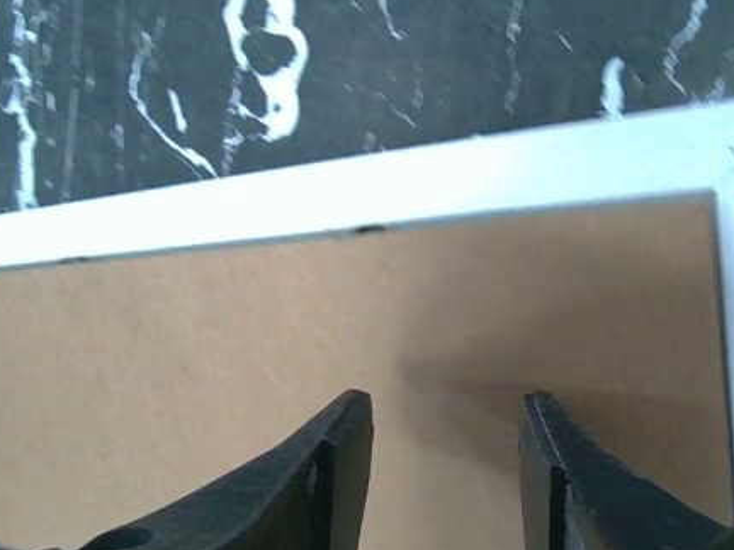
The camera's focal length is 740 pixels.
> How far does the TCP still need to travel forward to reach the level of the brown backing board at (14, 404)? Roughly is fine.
Looks like 0.05m.
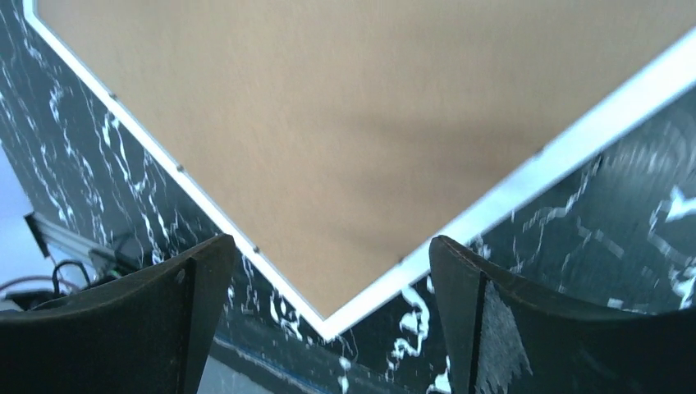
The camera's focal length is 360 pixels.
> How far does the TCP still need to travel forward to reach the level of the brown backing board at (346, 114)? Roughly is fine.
Looks like 0.10m.
